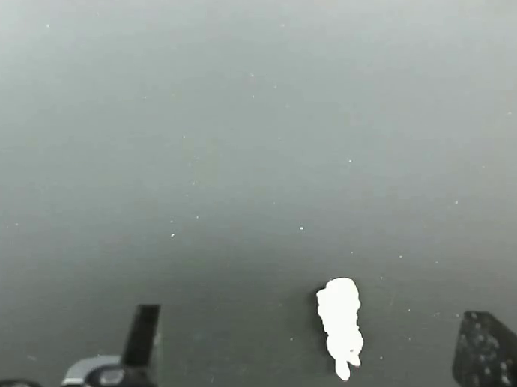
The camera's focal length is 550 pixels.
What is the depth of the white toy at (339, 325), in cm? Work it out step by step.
True span ≈ 10.1 cm
Endpoints: (337, 278), (343, 379)
Span in pixels = √((343 - 337)² + (379 - 278)²) = 101 px
Distance = focal length · true span / span in pixels = 550 · 10.1 / 101 = 55.0 cm
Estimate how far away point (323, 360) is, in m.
0.561
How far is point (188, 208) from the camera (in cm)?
50.8
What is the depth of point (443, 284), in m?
0.536
